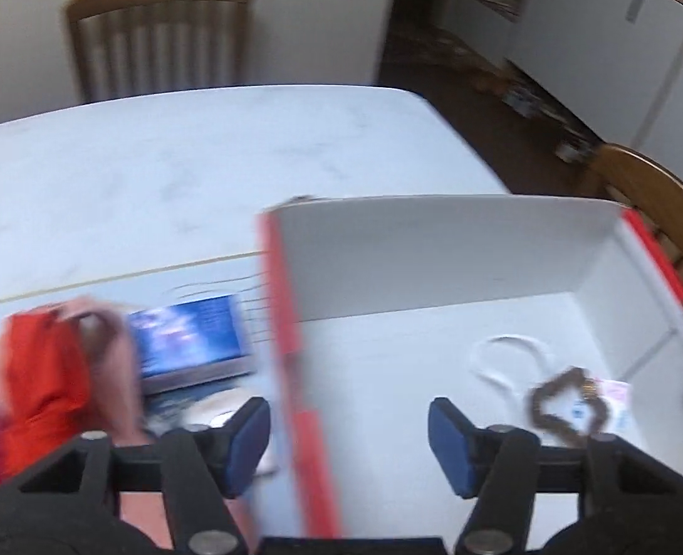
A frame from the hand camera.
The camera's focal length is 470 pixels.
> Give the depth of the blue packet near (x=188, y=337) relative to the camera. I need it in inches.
I'd say 10.7 inches.
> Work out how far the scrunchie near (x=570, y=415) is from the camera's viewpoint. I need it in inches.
11.5 inches or so.
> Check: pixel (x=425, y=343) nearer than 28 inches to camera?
Yes
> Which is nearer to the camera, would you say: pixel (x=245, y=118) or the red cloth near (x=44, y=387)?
The red cloth near (x=44, y=387) is nearer the lens.
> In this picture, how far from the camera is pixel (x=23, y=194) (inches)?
14.6 inches from the camera.
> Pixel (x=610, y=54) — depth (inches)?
It's 59.2 inches away.
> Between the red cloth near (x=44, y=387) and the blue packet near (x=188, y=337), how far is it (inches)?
About 4.0 inches, straight-line.
